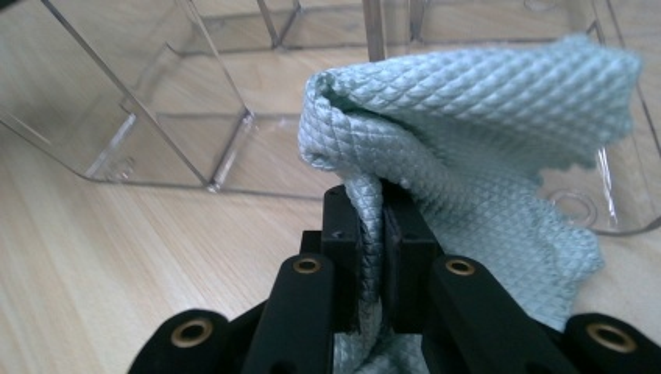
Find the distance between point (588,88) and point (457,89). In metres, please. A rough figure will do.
0.03 metres
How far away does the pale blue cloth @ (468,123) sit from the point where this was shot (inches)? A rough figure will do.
3 inches
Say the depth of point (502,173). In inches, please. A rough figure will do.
4 inches
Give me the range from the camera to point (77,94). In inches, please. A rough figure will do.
9 inches
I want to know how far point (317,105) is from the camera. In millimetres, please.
80 millimetres
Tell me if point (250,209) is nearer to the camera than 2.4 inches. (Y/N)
N
